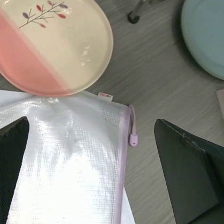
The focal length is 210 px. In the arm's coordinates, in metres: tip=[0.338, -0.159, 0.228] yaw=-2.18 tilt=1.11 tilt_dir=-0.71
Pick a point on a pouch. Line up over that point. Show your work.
Pouch: at (68, 154)
Where the gripper would land: (70, 135)
Error right in the picture ~ -0.001 m
Error up in the picture ~ -0.030 m
Picture right, in the arm's axes = (cos(yaw), sin(yaw)) = (cos(-2.18), sin(-2.18)) = (-0.572, -0.820)
Picture up, in the arm's axes = (-sin(yaw), cos(yaw)) = (0.820, -0.572)
Move = error right * picture right + error up * picture up = -0.001 * (-0.572, -0.820) + (-0.030) * (0.820, -0.572) = (-0.024, 0.018) m
Target = tip + move = (0.338, -0.159) + (-0.024, 0.018) = (0.314, -0.141) m
Distance to move = sqrt((-0.024)**2 + 0.018**2) = 0.030 m
Lined up already (within 0.02 m)? 0.030 >= 0.02, so no
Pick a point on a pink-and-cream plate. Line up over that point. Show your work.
Pink-and-cream plate: at (48, 37)
Where the gripper would land: (70, 135)
Error right in the picture ~ -0.041 m
Error up in the picture ~ 0.167 m
Picture right, in the arm's axes = (cos(yaw), sin(yaw)) = (cos(-2.18), sin(-2.18)) = (-0.572, -0.820)
Picture up, in the arm's axes = (-sin(yaw), cos(yaw)) = (0.820, -0.572)
Move = error right * picture right + error up * picture up = -0.041 * (-0.572, -0.820) + 0.167 * (0.820, -0.572) = (0.160, -0.062) m
Target = tip + move = (0.338, -0.159) + (0.160, -0.062) = (0.498, -0.221) m
Distance to move = sqrt(0.160**2 + (-0.062)**2) = 0.172 m
Lined up already (within 0.02 m)? 0.172 >= 0.02, so no
